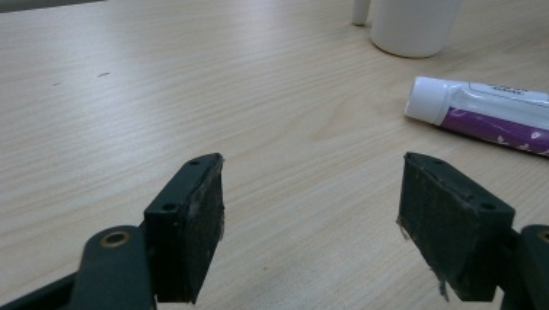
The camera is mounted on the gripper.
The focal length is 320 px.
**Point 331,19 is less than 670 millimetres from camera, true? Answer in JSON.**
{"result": true}

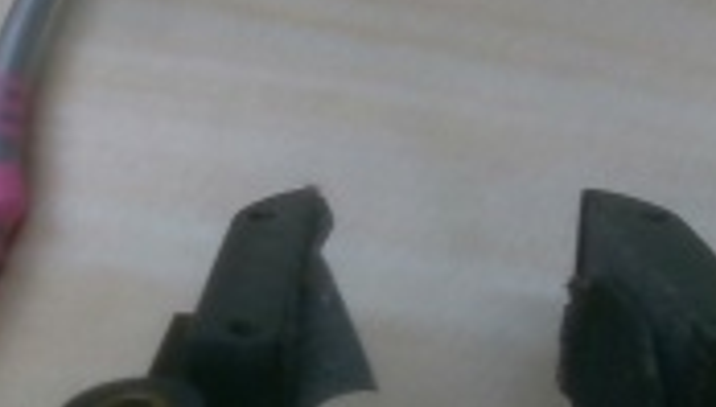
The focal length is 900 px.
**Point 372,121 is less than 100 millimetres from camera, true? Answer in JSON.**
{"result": false}

